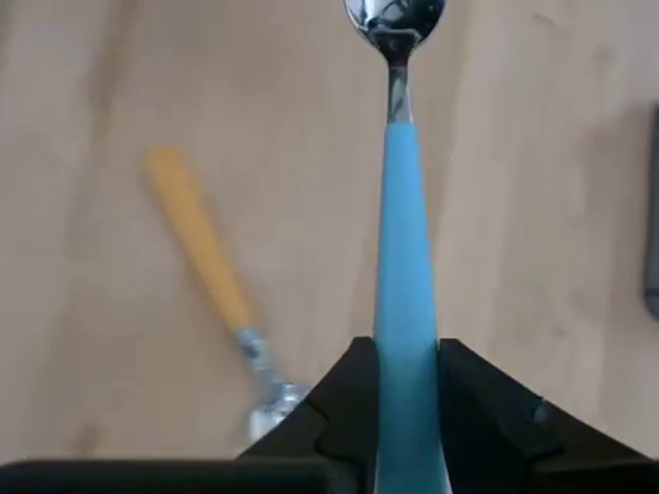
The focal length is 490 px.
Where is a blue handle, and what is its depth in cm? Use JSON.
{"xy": [411, 485], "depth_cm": 9.0}
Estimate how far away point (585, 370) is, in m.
0.327
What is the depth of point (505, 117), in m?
0.321
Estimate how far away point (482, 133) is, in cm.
31.3
